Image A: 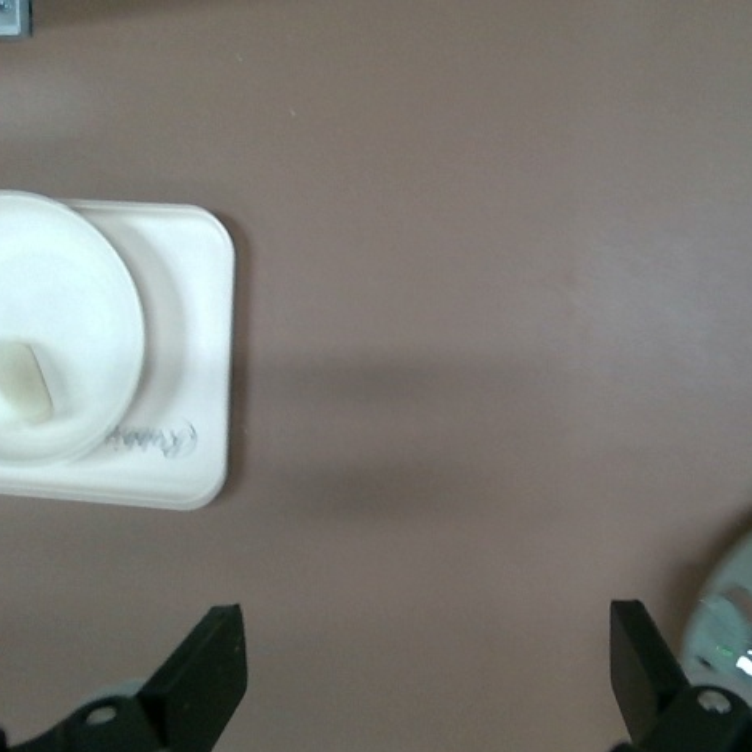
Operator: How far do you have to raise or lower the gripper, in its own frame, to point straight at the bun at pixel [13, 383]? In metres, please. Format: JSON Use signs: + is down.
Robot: {"down_m": -0.030}
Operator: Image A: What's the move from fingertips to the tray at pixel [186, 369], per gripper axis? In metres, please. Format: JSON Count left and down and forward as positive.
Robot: {"left_m": 0.196, "down_m": -0.038, "forward_m": 0.304}
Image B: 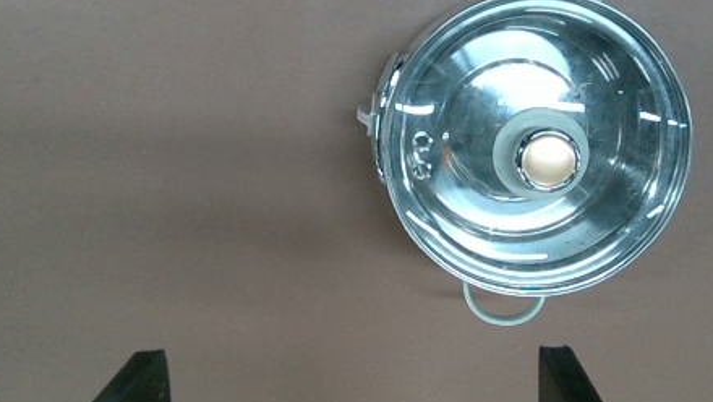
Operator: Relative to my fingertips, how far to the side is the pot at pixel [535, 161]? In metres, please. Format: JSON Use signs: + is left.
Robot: {"left_m": -0.111}
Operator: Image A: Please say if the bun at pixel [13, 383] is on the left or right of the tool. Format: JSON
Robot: {"result": "left"}
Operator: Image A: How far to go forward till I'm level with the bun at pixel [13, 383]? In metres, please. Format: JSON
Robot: {"result_m": 0.281}
